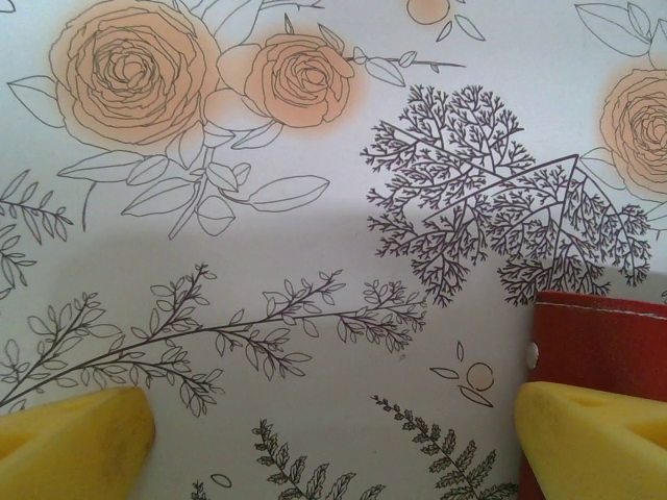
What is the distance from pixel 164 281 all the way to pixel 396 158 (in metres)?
0.066

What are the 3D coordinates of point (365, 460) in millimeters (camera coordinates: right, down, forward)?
(7, 52, 99)

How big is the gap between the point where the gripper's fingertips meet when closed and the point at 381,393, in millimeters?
12

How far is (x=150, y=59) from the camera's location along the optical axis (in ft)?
0.333

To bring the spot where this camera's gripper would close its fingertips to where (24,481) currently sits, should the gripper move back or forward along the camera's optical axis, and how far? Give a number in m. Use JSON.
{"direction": "back", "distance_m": 0.040}

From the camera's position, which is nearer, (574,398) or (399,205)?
(574,398)

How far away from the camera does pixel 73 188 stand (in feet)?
0.316

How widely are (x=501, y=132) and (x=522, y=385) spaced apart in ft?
0.220

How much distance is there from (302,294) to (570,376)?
6.7 cm

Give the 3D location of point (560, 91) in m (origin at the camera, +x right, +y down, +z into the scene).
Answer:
(0.064, -0.046, 0.116)

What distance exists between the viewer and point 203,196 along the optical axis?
0.100m

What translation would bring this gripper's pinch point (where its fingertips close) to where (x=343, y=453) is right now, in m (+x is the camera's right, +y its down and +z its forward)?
(0.000, 0.015, 0.005)

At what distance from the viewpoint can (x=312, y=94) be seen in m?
0.106

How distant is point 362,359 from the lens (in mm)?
101

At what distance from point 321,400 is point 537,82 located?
10.6 centimetres

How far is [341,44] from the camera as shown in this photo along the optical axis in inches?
4.27

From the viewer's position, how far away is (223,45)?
104mm

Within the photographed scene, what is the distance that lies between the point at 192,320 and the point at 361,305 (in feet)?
0.135

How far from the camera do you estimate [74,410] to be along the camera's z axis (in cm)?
7.1

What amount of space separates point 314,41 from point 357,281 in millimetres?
65

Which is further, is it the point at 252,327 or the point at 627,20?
the point at 627,20

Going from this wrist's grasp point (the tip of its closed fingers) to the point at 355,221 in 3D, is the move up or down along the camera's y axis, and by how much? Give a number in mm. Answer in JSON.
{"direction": "up", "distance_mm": 42}

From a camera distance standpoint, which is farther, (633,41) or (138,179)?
(633,41)

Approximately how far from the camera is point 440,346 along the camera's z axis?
0.341 ft

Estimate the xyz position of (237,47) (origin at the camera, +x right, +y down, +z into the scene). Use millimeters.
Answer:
(-26, -53, 105)
